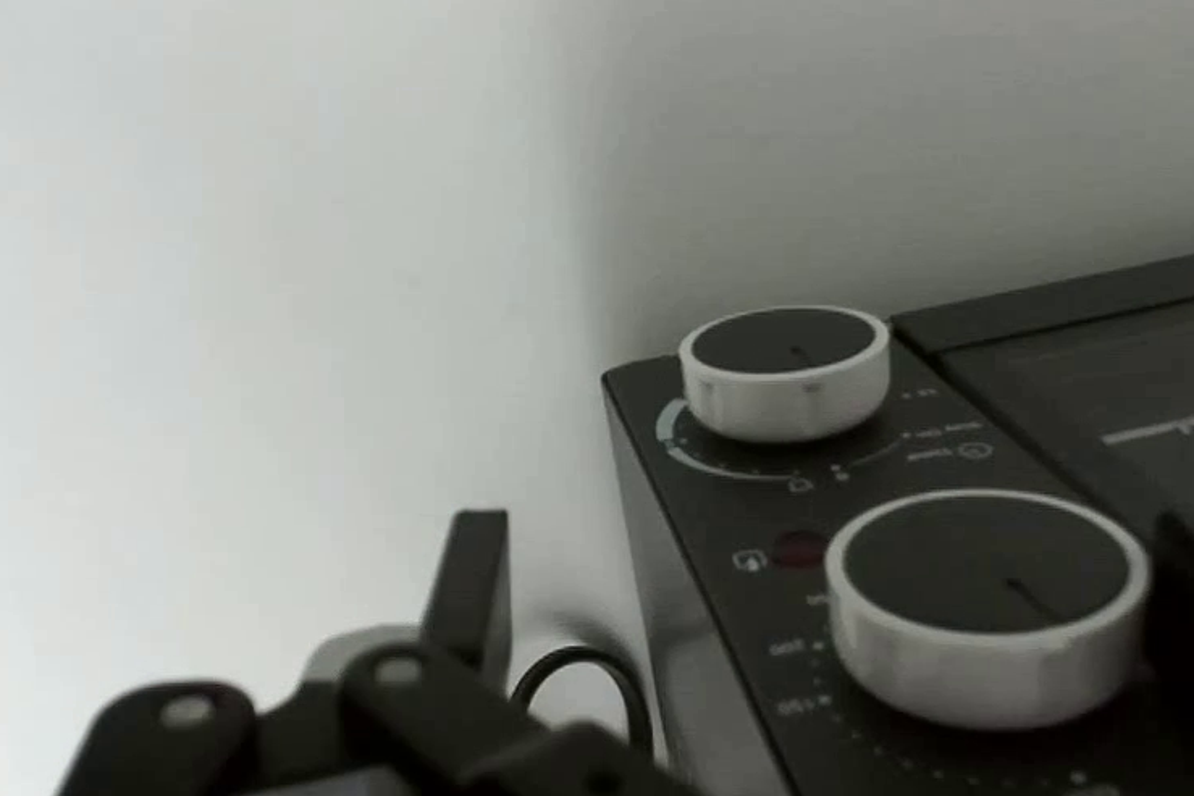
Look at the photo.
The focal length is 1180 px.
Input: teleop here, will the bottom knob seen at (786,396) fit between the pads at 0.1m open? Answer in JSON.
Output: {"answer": true}
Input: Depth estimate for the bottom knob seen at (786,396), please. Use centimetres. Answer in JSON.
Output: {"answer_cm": 22}
